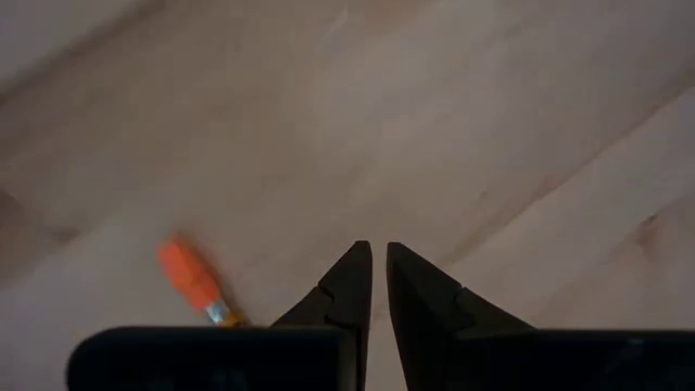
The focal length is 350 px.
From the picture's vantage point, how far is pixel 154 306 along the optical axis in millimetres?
123

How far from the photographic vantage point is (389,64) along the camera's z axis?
125 mm

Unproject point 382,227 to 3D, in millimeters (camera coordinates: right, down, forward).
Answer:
(13, 11, 139)

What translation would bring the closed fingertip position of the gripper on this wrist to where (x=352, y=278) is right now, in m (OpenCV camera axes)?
(-0.010, -0.002, -0.032)

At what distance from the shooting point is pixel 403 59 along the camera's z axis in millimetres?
126

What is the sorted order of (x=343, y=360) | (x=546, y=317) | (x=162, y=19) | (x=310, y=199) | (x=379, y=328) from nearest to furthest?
(x=343, y=360) → (x=162, y=19) → (x=310, y=199) → (x=379, y=328) → (x=546, y=317)

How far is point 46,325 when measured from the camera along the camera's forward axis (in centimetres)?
11.2

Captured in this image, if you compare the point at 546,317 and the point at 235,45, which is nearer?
the point at 235,45

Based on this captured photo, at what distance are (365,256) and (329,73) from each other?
65 millimetres

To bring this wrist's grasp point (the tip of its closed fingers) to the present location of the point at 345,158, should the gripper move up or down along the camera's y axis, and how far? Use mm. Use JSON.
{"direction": "up", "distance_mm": 34}

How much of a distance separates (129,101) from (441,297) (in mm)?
103

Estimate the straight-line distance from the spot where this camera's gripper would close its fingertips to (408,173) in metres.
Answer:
0.042

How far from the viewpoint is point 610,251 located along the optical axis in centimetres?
17.6

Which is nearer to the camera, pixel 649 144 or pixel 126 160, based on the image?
pixel 126 160

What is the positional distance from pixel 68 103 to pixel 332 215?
88 mm

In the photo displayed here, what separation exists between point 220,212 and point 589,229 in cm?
16.8

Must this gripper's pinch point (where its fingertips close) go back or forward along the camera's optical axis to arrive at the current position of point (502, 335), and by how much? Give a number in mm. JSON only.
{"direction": "back", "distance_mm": 66}

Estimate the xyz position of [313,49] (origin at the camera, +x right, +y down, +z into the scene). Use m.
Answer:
(-0.012, -0.050, 0.116)

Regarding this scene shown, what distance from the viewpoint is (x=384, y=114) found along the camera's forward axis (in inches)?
5.08

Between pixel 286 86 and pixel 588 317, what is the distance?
18.7 cm

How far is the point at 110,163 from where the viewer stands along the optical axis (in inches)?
4.21

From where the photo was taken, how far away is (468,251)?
15.3cm

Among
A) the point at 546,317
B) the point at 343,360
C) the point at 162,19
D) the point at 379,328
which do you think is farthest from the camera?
the point at 546,317

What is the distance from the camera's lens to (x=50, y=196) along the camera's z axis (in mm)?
104

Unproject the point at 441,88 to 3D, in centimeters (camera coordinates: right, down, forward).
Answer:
(3.5, -4.2, 13.3)

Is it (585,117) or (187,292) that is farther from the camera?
(585,117)

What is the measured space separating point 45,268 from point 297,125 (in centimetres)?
9.1
